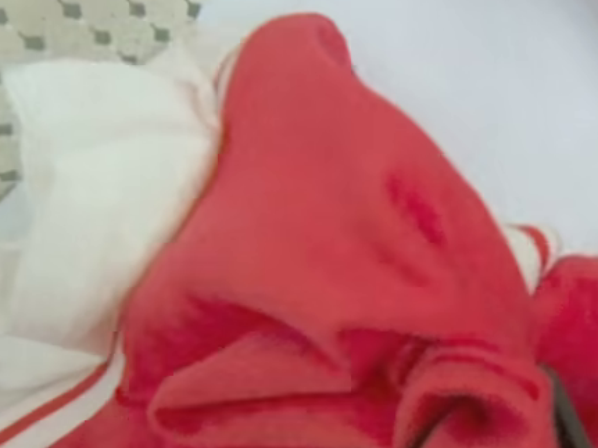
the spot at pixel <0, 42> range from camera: 202 mm
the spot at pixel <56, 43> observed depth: 210 mm
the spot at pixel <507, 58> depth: 202 mm
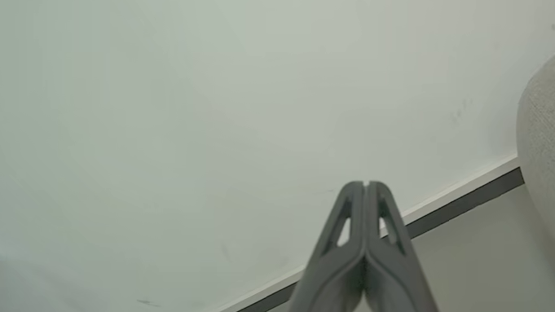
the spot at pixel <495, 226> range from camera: 669 mm
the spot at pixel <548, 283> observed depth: 522 mm
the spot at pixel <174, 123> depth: 756 mm
